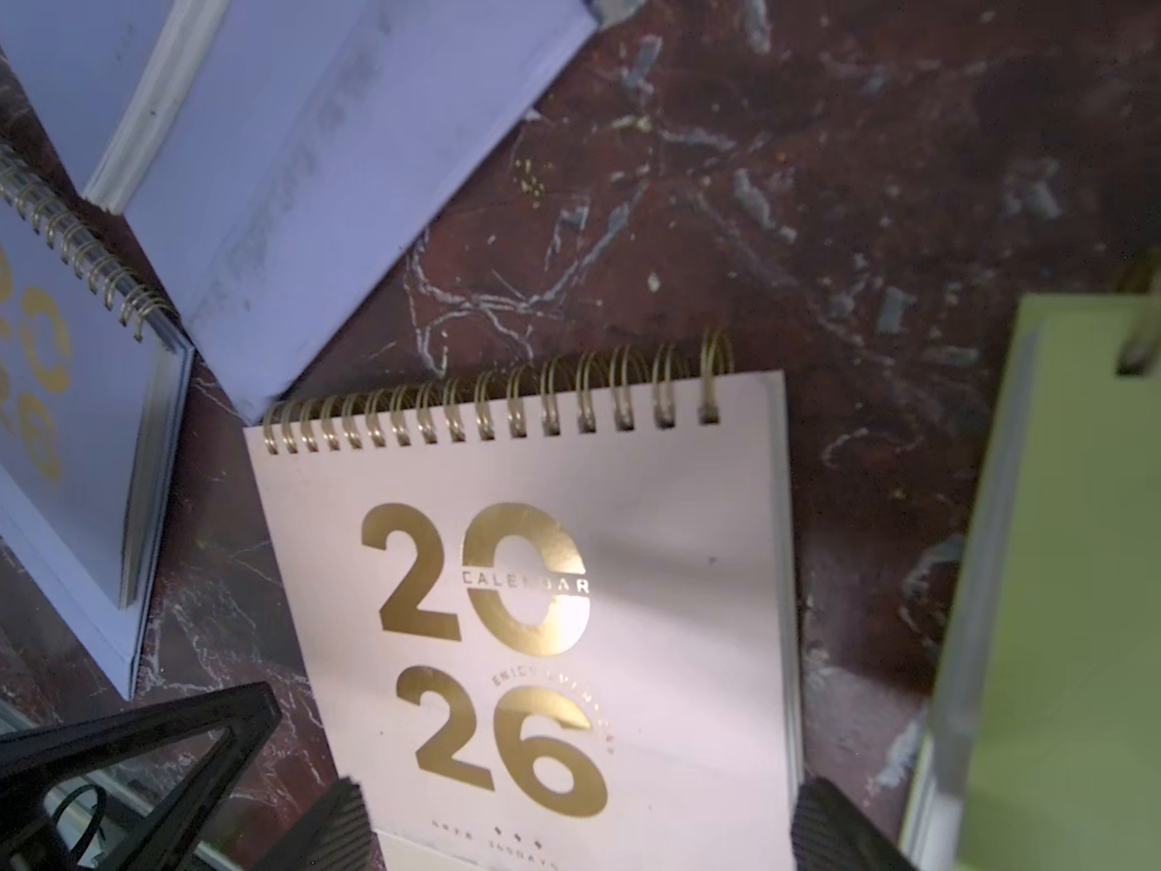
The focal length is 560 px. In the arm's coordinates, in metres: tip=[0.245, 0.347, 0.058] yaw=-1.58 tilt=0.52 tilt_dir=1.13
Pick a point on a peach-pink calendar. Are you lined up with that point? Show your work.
Peach-pink calendar: pixel (654, 603)
Going straight down, the gripper lands at: (652, 694)
Offset right in the picture: about 0.000 m
Offset up in the picture: about 0.021 m
Picture right, in the arm's axes = (cos(yaw), sin(yaw)) = (cos(-1.58), sin(-1.58)) = (-0.009, -1.000)
Picture up, in the arm's axes = (-sin(yaw), cos(yaw)) = (1.000, -0.009)
Move = offset right * picture right + offset up * picture up = 0.000 * (-0.009, -1.000) + 0.021 * (1.000, -0.009) = (0.021, 0.000) m
Goal = tip + move = (0.245, 0.347) + (0.021, 0.000) = (0.266, 0.347) m
Distance to move = sqrt(0.021^2 + 0.000^2) = 0.021 m
Lined up (within 0.02 m)? 0.021 >= 0.02, so no
